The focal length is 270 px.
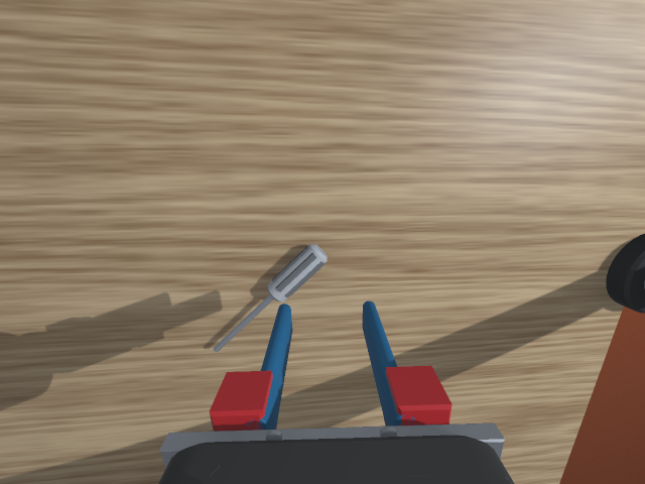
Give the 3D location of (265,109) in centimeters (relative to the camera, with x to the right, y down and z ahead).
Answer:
(-4.6, -10.6, 21.6)

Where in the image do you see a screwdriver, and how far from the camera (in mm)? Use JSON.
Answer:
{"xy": [285, 283], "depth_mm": 236}

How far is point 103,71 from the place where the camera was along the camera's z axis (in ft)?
0.650

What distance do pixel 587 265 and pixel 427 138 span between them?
232 mm

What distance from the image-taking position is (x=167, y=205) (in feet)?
0.753

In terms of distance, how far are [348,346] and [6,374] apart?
0.332 m

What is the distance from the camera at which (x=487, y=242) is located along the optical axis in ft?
0.889

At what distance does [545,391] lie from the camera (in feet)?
1.114

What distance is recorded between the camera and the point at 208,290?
25.5 cm

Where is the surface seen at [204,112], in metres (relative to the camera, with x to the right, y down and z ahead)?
(-0.093, -0.102, 0.212)

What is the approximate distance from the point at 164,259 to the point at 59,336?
0.418ft

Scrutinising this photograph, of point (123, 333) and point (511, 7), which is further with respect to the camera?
point (123, 333)

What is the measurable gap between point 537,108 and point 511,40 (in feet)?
0.200

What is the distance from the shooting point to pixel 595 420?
141.4 centimetres

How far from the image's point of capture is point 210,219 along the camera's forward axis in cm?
23.6

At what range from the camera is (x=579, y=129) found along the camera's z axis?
24.8 centimetres

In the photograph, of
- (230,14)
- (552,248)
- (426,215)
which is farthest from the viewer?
(552,248)
